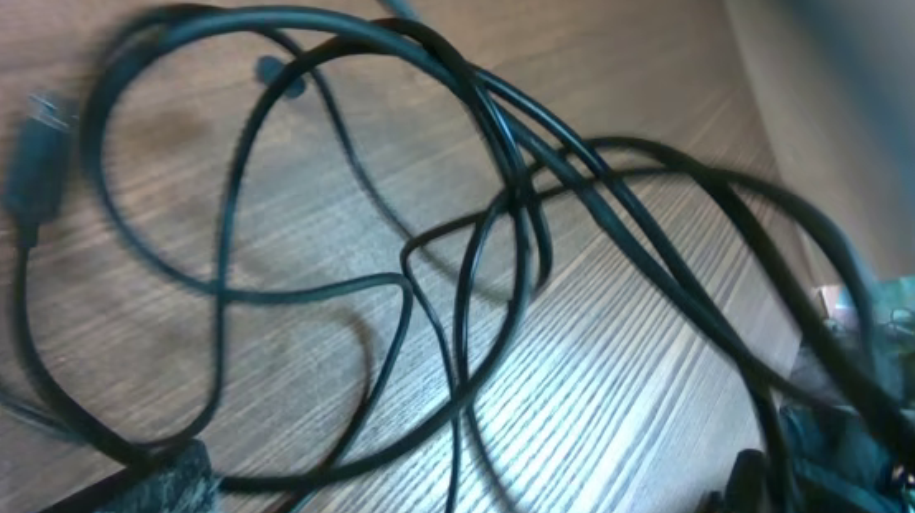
1. how far left-right is the smaller connector at x=33, y=195 relative to the hand
12.6 cm left
2. how much further forward from the jaw tips to the smaller connector at x=33, y=195
About 7.6 cm
3. Looking at this wrist-camera photo, should the end effector go up or down to be pointed right at the smaller connector at x=33, y=195?
Up
